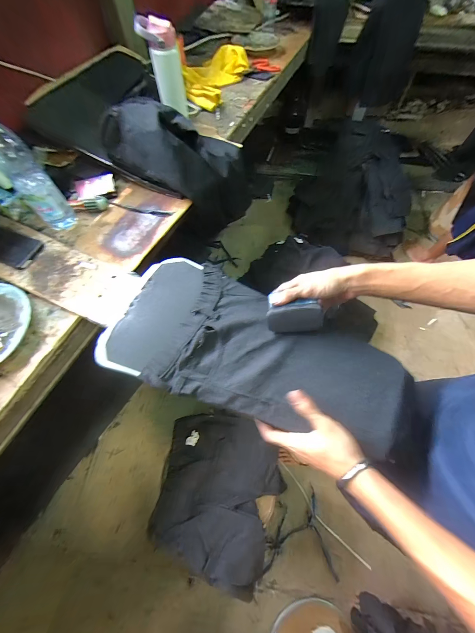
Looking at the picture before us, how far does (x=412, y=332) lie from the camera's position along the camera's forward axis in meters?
1.29

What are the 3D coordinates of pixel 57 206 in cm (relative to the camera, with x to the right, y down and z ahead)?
(-39.7, -24.2, 52.1)

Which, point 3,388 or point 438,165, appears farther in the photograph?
point 438,165

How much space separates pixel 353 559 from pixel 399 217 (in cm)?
165.1

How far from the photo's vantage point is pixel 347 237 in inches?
56.34

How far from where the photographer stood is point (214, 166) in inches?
24.71

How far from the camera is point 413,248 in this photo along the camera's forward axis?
1479 mm

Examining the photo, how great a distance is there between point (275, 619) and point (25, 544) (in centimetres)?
97.6

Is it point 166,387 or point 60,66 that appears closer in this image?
point 166,387

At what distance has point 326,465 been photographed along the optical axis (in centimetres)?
32.7

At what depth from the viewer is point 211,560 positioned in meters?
0.61

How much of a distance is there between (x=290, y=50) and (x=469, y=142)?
0.93 meters

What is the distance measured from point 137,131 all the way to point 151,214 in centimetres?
18.1

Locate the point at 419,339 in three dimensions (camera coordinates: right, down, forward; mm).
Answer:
(990, 127, 1283)

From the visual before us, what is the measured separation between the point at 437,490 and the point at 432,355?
118.3 centimetres

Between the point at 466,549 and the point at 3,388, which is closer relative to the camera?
the point at 466,549

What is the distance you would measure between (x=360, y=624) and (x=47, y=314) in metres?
1.28

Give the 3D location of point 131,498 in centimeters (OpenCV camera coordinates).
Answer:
(-44.9, 77.0, 100.1)

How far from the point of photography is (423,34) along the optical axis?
1.13 metres

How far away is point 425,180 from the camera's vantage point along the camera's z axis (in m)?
1.73

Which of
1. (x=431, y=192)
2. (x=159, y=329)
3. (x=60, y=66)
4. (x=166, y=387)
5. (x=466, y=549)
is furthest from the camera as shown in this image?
(x=431, y=192)

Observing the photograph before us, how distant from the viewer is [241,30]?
0.98 meters

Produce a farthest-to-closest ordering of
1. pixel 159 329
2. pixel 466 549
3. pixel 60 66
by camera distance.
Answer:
1. pixel 60 66
2. pixel 159 329
3. pixel 466 549
